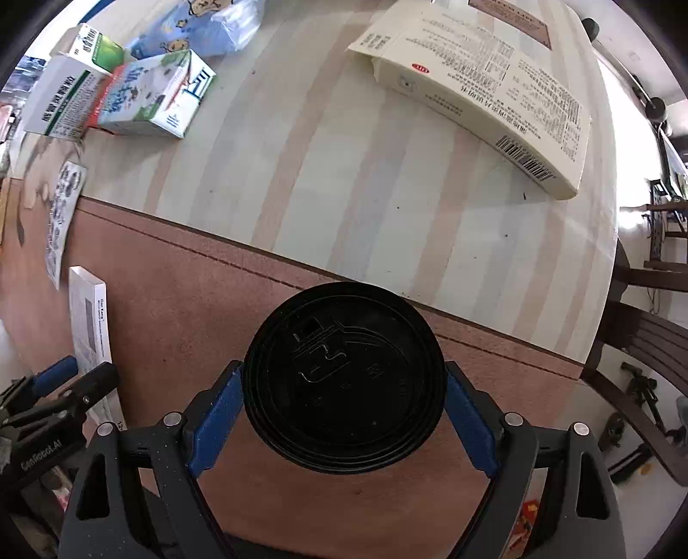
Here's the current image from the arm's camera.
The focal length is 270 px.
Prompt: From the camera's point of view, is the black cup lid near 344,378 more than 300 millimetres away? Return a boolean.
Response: False

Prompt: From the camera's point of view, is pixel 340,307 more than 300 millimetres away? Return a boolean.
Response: False

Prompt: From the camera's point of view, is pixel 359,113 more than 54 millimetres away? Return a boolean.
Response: True

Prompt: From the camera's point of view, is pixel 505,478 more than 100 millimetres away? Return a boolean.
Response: False

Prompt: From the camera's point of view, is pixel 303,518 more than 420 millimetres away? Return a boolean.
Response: False

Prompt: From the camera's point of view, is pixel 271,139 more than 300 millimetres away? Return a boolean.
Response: False

